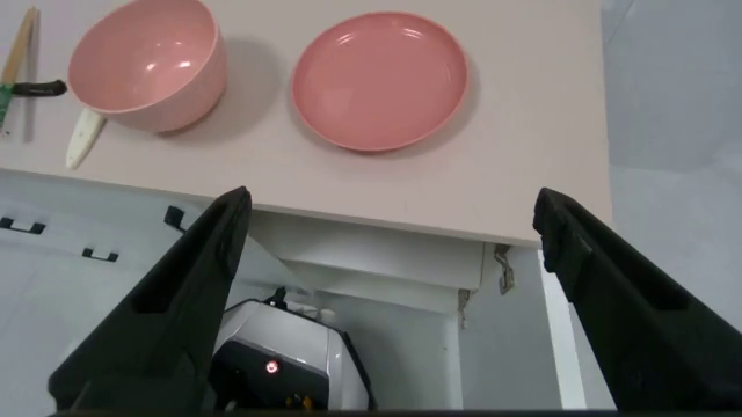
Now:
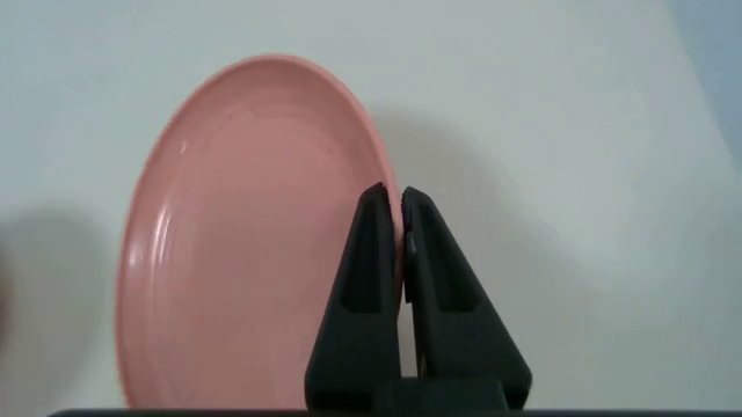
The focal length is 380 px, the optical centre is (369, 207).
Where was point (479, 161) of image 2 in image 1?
[481, 37]
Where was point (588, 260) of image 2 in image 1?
[521, 80]
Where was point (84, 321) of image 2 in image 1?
[267, 85]
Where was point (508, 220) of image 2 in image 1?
[489, 62]
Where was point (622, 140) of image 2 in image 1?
[550, 36]
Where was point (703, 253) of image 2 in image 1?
[570, 81]
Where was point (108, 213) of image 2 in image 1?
[277, 39]
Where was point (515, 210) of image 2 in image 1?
[494, 58]
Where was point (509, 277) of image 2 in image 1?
[485, 83]
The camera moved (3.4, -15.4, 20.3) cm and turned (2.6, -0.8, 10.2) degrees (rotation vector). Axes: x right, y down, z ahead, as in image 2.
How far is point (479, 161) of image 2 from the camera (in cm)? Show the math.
In image 1: (481, 37)
Lens distortion: small
With the camera's turn undone = (481, 37) rotated by (-2.6, 0.8, -10.2) degrees = (455, 39)
Parallax in y = 39 − 161 = -122 px
Pixels from centre = 39 − 207 = -168 px
Depth = (focal length × move down − pixels from centre × move ahead) ÷ parallax = (380 × (-15.4) − (-168) × 20.3) ÷ (-122) = (-5852 − (-3410.4)) ÷ (-122) = -2441.6 ÷ (-122) = 20.0 cm
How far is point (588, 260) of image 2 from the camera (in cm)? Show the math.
In image 1: (521, 80)
Lens distortion: small
With the camera's turn undone = (521, 80) rotated by (-2.6, 0.8, -10.2) degrees = (502, 73)
Parallax in y = 73 − 260 = -187 px
Pixels from centre = 73 − 207 = -134 px
Depth = (focal length × move down − pixels from centre × move ahead) ÷ parallax = (380 × (-15.4) − (-134) × 20.3) ÷ (-187) = (-5852 − (-2720.2)) ÷ (-187) = -3131.8 ÷ (-187) = 16.7 cm
